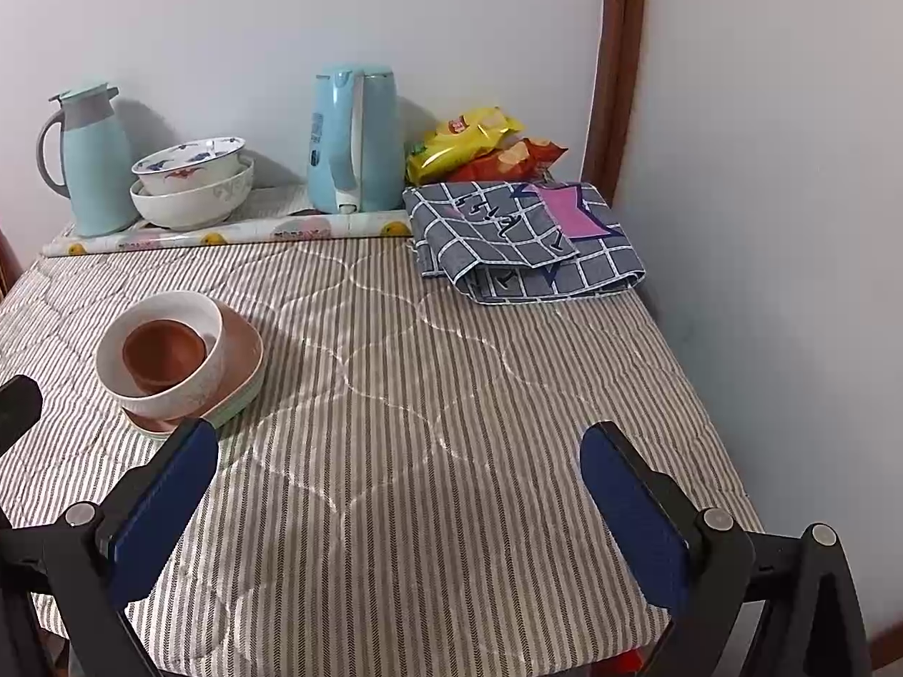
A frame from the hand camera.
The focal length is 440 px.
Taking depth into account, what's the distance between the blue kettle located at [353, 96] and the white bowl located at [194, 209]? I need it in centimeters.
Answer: About 25.5 cm
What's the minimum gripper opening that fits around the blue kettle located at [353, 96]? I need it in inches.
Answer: About 5.0 in
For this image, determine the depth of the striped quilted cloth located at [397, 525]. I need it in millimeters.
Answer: About 282 mm
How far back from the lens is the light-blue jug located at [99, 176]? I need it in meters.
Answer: About 0.540 m
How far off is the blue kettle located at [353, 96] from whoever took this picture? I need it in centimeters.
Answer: About 47.4 cm
